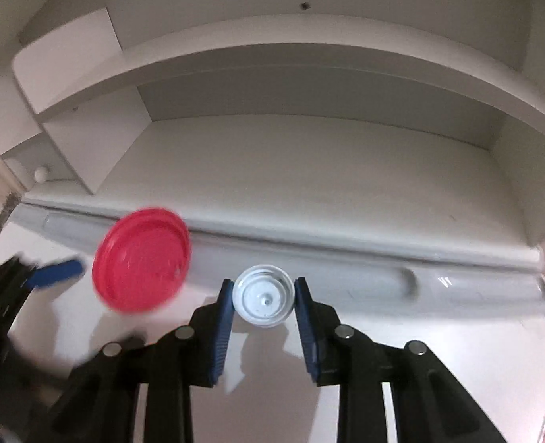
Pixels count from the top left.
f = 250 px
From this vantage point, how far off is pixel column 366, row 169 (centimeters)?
21 centimeters from the camera.

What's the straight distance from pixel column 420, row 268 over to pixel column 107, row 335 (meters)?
Around 0.24 meters.

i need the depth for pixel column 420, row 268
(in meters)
It's about 0.15 meters away.

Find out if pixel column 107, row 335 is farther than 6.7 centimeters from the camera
Yes

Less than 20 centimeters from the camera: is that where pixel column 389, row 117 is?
No

